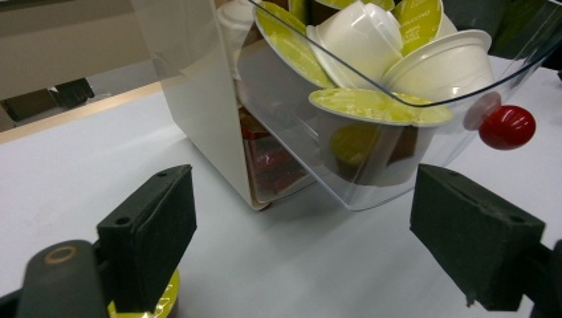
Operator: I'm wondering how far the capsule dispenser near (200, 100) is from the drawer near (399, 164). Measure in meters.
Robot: 0.146
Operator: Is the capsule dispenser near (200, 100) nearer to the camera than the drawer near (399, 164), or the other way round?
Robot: drawer
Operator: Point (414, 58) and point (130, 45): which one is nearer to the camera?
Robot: point (414, 58)
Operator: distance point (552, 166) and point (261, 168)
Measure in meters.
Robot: 0.259
